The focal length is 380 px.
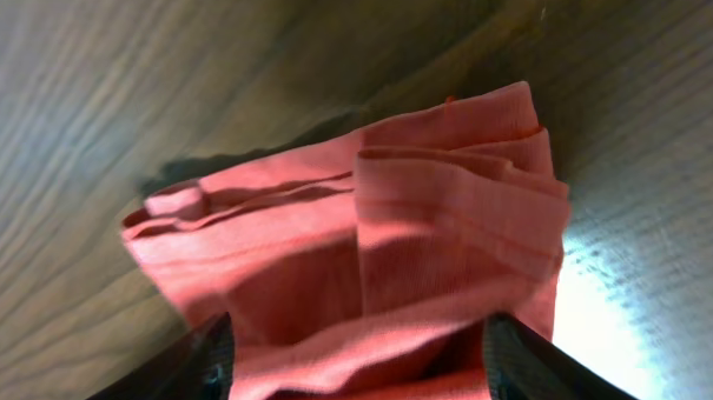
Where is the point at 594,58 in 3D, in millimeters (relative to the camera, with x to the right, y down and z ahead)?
(57, -34, 91)

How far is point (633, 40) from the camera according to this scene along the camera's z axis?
0.288 ft

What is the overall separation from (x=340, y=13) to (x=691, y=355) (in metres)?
0.139

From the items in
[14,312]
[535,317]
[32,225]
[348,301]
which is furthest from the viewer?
[14,312]

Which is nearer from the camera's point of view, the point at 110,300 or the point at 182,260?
the point at 182,260

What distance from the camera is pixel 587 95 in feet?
0.309

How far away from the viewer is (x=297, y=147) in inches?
4.89

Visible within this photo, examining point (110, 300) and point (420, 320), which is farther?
point (110, 300)

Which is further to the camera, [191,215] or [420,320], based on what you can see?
[191,215]

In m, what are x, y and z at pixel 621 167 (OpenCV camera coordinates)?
(0.068, -0.008, 0.097)

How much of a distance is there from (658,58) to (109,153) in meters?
0.181

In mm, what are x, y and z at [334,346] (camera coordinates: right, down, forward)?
(-6, 41, 106)

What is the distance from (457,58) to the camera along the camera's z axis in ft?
0.330

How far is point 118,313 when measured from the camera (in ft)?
0.615

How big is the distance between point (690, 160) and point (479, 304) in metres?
0.062

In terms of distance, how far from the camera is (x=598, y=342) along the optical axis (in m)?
0.116

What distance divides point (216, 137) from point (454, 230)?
0.087 m

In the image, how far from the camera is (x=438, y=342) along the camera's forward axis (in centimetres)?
10.2

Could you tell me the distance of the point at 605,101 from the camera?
3.68 inches

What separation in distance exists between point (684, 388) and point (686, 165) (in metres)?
0.070

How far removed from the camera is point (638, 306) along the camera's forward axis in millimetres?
108

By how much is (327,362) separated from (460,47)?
0.092 m

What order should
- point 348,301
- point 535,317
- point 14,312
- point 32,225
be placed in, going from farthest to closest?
1. point 14,312
2. point 32,225
3. point 348,301
4. point 535,317
